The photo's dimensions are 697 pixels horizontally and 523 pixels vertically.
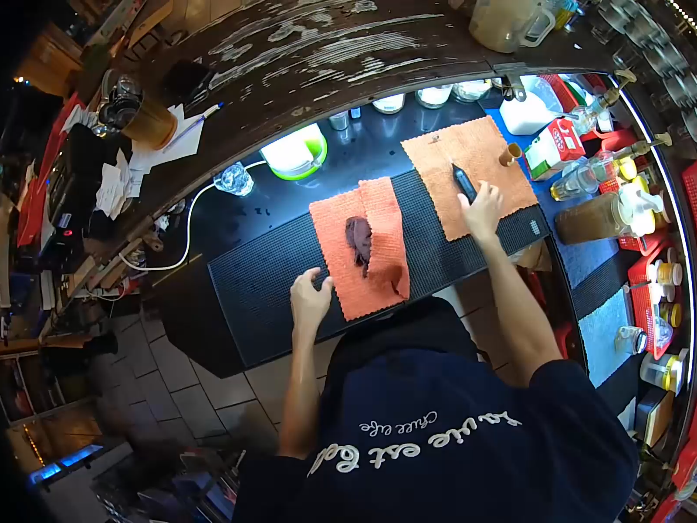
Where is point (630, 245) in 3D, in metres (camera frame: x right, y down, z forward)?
(0.895, -0.058, 0.491)

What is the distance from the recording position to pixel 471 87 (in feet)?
1.89

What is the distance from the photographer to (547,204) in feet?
1.94

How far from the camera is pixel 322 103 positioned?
1.081ft

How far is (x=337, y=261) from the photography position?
64.2 centimetres

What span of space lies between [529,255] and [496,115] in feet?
1.60

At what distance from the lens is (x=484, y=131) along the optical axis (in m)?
0.62

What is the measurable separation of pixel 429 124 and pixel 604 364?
1.00 metres

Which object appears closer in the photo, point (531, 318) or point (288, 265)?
point (531, 318)

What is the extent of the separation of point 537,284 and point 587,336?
0.41m

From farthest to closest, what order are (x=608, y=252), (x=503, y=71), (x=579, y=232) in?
(x=608, y=252) > (x=579, y=232) > (x=503, y=71)

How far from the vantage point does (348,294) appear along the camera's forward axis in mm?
632

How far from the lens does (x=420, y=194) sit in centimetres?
62.8

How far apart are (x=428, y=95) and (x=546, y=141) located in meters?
0.33

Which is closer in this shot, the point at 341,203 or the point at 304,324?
the point at 304,324

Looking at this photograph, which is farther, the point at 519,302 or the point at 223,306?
the point at 223,306

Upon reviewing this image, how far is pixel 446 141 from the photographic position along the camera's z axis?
2.042 feet

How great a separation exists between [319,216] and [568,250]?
0.70 metres

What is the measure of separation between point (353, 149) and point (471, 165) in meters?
0.31

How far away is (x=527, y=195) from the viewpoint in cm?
58.6

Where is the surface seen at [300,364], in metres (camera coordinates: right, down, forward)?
(-0.086, 0.176, 0.432)

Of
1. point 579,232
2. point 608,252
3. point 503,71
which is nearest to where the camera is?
point 503,71

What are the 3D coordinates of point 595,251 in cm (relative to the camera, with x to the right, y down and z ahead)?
(75.0, -3.3, 55.7)
